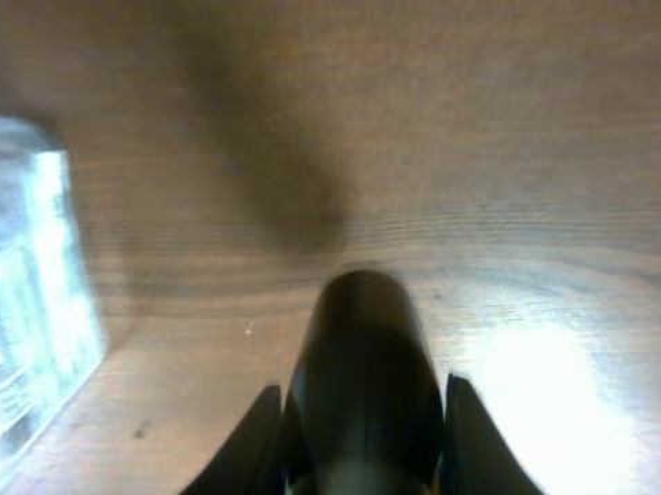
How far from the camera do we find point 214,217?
0.610ft

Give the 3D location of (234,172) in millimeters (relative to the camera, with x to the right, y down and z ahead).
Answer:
(-38, -30, 180)

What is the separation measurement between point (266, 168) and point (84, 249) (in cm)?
8.8

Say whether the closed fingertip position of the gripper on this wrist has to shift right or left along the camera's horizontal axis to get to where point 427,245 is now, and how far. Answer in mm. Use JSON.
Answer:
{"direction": "right", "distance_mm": 39}

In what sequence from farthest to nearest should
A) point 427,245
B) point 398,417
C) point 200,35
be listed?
point 427,245 > point 200,35 > point 398,417

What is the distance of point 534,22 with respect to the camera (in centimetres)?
15.8

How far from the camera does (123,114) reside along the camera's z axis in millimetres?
174

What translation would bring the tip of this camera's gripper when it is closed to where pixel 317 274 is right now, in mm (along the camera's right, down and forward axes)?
(-7, -23, 97)

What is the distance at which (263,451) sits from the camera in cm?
7.0

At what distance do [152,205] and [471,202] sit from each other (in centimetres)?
13.1

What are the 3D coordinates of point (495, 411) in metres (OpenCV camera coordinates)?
(0.078, 0.078, 0.210)

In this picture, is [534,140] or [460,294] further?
[460,294]

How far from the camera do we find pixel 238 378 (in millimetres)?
210

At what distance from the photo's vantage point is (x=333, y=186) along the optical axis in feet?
0.590

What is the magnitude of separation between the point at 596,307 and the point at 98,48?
228mm

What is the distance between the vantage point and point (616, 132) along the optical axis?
0.553ft

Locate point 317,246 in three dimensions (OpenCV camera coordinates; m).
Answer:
(-0.005, 0.000, 0.188)

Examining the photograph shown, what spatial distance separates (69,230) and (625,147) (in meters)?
0.221

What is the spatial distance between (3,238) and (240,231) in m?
0.080

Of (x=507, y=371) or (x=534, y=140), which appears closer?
(x=534, y=140)

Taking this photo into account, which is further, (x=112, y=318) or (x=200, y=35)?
(x=112, y=318)

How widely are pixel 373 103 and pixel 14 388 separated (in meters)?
0.157

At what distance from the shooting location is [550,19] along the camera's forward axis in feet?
0.517

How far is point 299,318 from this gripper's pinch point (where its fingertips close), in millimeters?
105

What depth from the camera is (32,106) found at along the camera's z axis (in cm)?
17.5

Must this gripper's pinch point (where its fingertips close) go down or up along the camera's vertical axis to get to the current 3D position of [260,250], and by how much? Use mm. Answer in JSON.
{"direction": "up", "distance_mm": 33}

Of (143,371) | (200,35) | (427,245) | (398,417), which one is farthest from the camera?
(143,371)
